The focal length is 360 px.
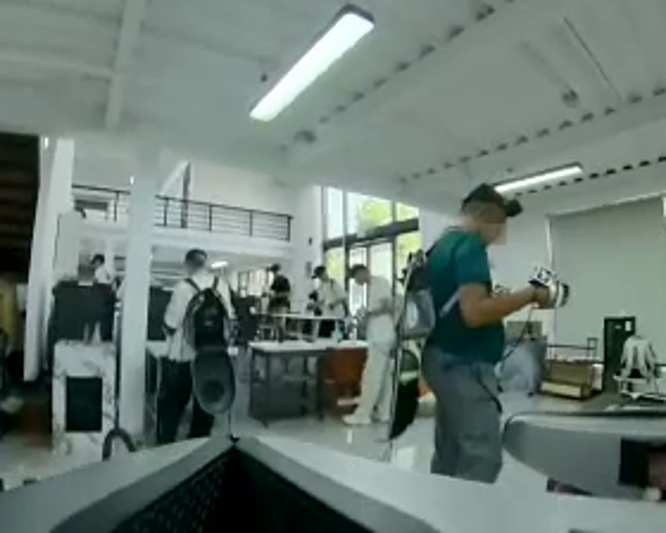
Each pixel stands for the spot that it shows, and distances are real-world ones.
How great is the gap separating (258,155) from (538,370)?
465.8cm

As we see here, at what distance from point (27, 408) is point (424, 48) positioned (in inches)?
159.71

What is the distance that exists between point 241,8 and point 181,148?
5.391ft

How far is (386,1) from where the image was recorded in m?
1.894

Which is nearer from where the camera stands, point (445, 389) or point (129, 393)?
point (445, 389)

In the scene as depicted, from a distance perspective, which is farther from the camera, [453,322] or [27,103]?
[27,103]

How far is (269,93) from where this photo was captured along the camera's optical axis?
223.2 cm

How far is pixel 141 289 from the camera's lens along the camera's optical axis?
2.775m

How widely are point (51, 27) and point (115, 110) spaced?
880 millimetres

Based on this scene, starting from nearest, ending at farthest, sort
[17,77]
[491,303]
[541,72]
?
[491,303] → [17,77] → [541,72]

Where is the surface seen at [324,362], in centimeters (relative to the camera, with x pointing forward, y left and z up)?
(395.4, 7.0, -106.5)

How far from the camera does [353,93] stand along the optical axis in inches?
113.12

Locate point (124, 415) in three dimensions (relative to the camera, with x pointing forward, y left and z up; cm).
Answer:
(255.4, 169.8, -129.6)

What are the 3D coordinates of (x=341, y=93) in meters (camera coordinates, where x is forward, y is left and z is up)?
(2.869, -0.114, 1.426)

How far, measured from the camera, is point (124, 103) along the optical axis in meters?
2.597

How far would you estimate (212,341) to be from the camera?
2283 mm

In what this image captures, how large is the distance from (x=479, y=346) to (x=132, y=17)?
2.374 meters

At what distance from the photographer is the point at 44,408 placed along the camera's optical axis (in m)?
2.135

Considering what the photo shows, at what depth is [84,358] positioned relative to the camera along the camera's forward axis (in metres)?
2.088

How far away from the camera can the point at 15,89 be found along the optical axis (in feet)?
6.650

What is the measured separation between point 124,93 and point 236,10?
4.306 feet

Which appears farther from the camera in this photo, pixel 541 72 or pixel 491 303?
pixel 541 72

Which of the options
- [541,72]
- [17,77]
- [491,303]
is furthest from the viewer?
[541,72]
